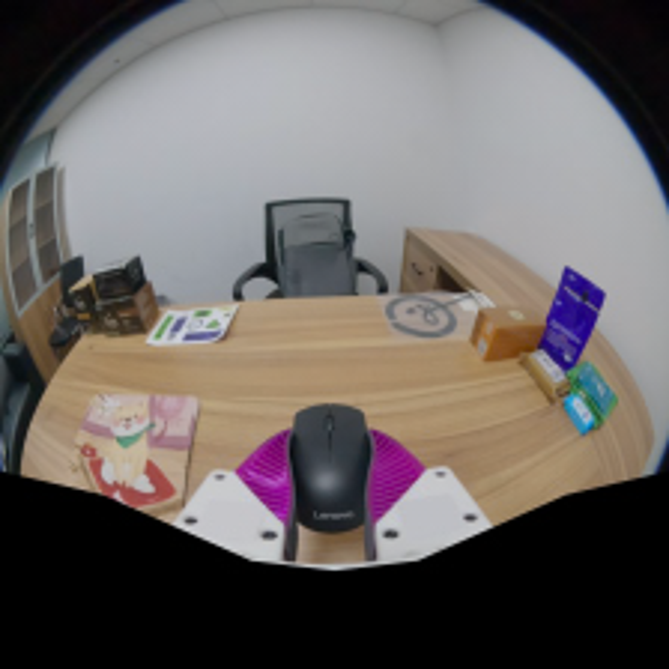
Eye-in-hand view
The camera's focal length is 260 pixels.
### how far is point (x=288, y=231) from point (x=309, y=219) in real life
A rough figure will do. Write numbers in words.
Eleven centimetres

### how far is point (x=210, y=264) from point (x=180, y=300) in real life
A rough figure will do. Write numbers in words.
Forty-one centimetres

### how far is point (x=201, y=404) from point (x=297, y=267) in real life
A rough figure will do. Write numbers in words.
Eighty-three centimetres

